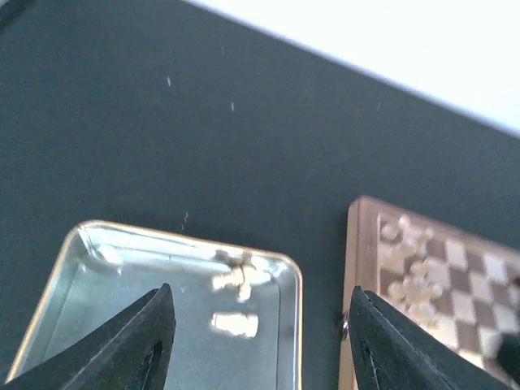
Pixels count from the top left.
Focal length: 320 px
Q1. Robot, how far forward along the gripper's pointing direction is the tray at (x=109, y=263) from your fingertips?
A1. 148 mm

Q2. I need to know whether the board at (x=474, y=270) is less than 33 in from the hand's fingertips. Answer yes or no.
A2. yes

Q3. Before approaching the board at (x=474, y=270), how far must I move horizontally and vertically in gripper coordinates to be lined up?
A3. 245 mm right; 165 mm down

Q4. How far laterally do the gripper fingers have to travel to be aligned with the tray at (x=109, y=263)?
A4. 135 mm left

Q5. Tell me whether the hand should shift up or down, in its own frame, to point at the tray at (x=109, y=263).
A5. down

